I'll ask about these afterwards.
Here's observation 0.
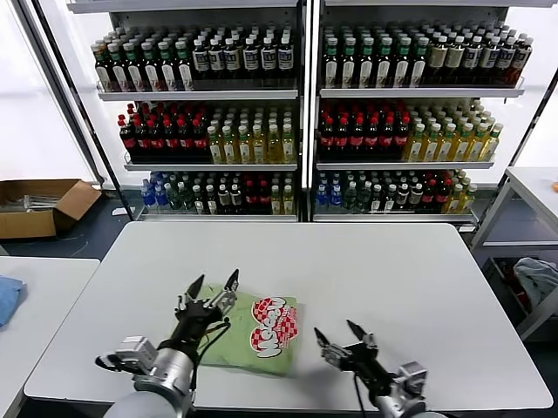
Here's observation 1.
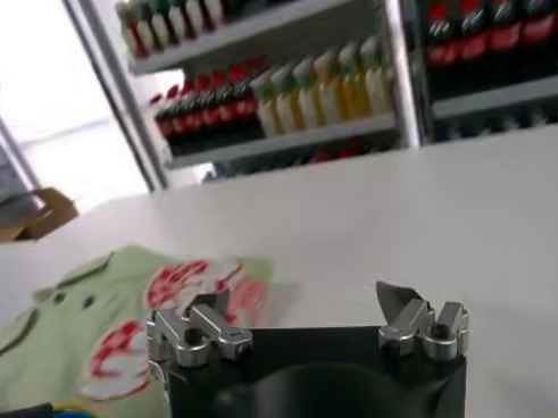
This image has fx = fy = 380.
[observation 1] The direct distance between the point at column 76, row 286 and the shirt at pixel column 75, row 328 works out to 10.9 cm.
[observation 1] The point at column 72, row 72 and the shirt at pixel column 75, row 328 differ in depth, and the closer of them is the shirt at pixel column 75, row 328.
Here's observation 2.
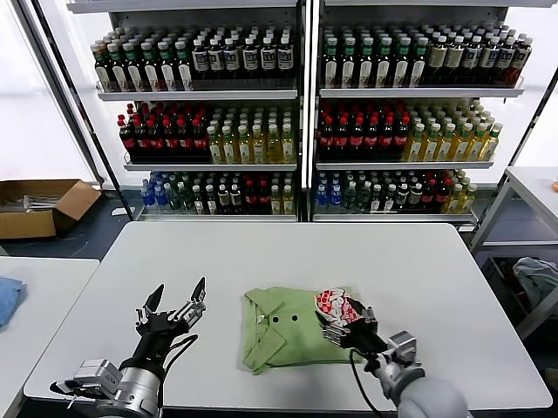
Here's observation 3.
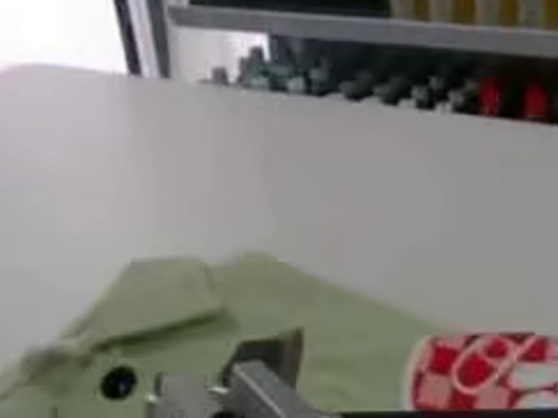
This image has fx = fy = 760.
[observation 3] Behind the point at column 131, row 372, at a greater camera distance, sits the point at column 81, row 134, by 31.1 cm.
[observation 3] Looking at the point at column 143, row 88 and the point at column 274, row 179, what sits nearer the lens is the point at column 274, row 179.
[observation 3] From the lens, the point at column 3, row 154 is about 69.4 cm away.
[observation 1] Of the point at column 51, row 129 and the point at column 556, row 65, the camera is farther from the point at column 51, row 129.
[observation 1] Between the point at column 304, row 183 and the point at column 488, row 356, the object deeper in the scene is the point at column 304, row 183.
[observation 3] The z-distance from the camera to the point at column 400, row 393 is 35.0 cm.
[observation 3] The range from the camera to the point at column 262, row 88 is 142.0 cm.
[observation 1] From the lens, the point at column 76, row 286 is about 52.4 cm away.
